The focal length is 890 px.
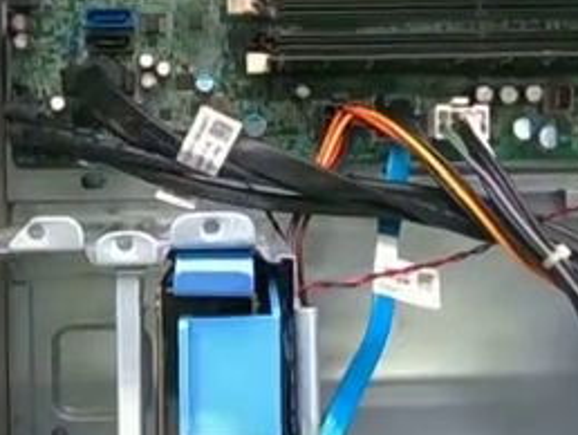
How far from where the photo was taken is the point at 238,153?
257mm

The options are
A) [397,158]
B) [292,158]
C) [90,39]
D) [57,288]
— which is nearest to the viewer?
[292,158]

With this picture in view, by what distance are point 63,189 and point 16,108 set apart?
1.71 inches

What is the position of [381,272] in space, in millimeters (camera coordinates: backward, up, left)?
(-274, -16, -28)

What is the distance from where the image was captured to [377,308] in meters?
0.277

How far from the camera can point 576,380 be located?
1.162 ft

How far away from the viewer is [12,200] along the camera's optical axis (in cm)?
32.6

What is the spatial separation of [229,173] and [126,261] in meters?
0.081

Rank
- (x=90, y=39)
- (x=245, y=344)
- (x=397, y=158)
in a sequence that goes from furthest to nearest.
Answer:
(x=90, y=39), (x=397, y=158), (x=245, y=344)

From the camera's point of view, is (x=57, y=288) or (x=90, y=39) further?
(x=57, y=288)

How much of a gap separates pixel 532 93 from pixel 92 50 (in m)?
0.157

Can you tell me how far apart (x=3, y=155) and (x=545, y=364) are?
8.65 inches

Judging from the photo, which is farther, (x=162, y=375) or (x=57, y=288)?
(x=57, y=288)

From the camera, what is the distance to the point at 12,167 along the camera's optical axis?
324mm

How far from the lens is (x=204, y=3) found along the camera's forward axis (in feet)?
1.044

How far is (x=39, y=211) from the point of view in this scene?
329mm

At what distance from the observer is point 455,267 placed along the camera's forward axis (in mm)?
350

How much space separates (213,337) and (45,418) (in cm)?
17.8

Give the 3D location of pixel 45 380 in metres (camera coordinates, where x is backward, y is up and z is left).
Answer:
(-0.337, -0.061, 0.092)

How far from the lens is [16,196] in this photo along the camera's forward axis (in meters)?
0.326

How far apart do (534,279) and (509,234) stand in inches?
3.39

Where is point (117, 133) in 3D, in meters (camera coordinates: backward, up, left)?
(-0.269, 0.026, 0.052)

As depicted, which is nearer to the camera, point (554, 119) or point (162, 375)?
point (162, 375)
